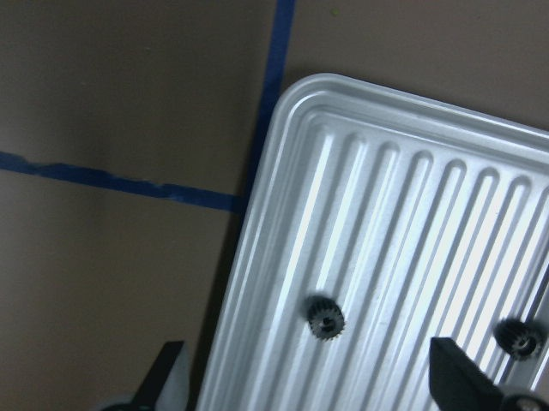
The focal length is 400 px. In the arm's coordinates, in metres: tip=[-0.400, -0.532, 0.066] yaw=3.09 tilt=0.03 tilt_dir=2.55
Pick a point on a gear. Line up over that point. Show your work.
Gear: pixel (324, 316)
Going straight down, the gripper lands at: (292, 283)
Error right in the image ≈ 0.018 m
Error up in the image ≈ -0.017 m
Image right, in the arm's axes = (cos(yaw), sin(yaw)) = (cos(3.09), sin(3.09)) = (-0.999, 0.052)
Image up, in the arm's axes = (-sin(yaw), cos(yaw)) = (-0.052, -0.999)
Move = error right * image right + error up * image up = 0.018 * (-0.999, 0.052) + (-0.017) * (-0.052, -0.999) = (-0.017, 0.018) m
Target = tip + move = (-0.400, -0.532) + (-0.017, 0.018) = (-0.417, -0.514) m
Distance to move = sqrt((-0.017)^2 + 0.018^2) = 0.025 m
Already lined up (within 0.02 m)? 0.025 >= 0.02, so no
